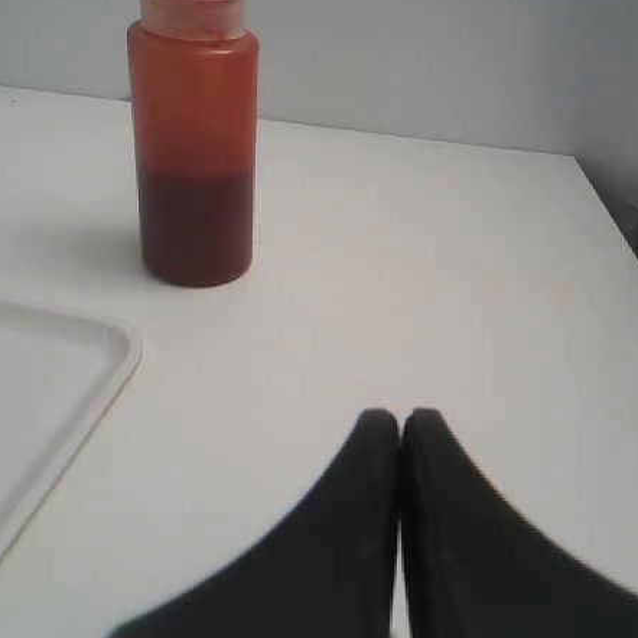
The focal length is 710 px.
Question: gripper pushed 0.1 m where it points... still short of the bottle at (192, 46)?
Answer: yes

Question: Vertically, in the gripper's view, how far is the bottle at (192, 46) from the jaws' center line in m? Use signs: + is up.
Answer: 0.067

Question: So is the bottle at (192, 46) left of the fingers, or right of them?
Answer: left

